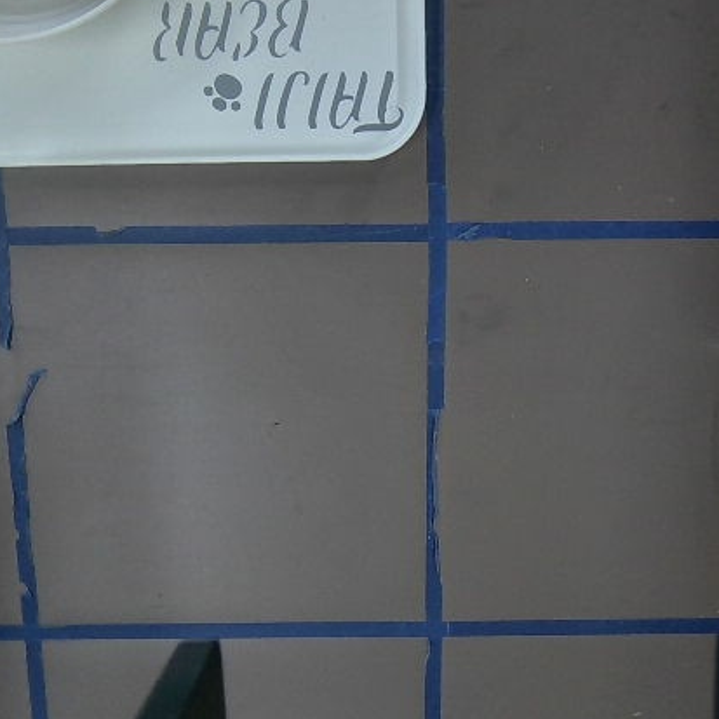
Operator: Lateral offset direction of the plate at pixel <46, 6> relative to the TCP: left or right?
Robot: left
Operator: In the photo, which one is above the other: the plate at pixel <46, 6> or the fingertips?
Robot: the plate at pixel <46, 6>
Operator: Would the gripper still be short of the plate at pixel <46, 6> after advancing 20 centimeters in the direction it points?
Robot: yes
